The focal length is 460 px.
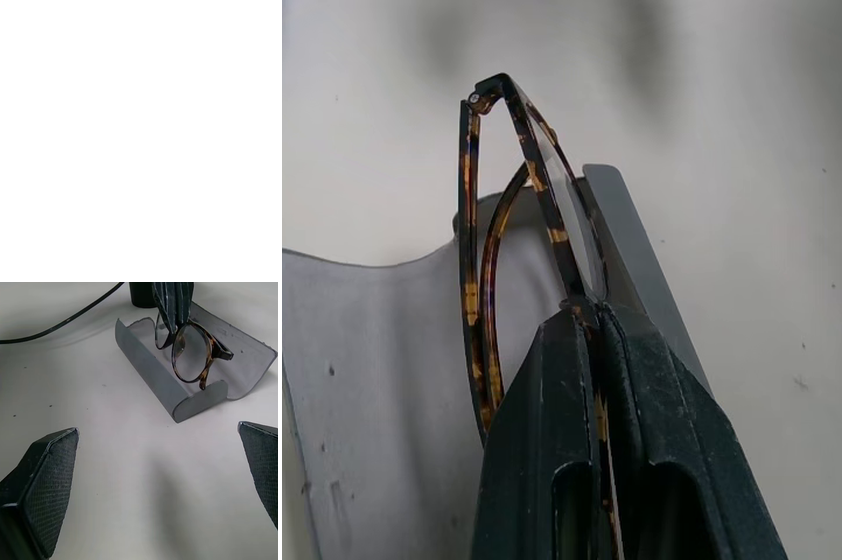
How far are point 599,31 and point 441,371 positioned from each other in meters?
0.151

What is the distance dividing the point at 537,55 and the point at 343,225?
0.337ft

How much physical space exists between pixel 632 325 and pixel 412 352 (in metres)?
0.091

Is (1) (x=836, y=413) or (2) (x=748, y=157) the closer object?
(1) (x=836, y=413)

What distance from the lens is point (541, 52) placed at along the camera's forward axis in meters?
0.187

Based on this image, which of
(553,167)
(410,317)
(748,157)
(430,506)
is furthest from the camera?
(748,157)

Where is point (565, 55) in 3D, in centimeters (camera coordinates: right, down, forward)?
(0.2, -9.2, 18.7)

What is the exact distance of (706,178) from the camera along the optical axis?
173 mm

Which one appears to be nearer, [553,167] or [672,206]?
[553,167]

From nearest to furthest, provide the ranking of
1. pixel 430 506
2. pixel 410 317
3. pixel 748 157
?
pixel 430 506 < pixel 410 317 < pixel 748 157

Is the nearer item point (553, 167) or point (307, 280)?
point (553, 167)

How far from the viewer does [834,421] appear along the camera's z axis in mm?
149

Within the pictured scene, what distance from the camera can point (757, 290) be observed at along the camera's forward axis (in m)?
0.161

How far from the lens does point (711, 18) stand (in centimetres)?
19.6

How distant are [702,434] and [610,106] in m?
0.148

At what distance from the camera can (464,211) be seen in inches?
4.54

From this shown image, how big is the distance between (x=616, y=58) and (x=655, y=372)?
15.7 centimetres

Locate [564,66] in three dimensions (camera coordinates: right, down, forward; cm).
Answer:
(0.1, -8.7, 18.6)

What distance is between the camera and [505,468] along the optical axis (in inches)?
2.35

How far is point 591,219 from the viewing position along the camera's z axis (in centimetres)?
13.4

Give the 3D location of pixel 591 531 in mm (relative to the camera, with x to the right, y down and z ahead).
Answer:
(4, 34, 61)

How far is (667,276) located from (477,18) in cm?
13.4

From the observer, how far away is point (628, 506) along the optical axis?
0.205 ft
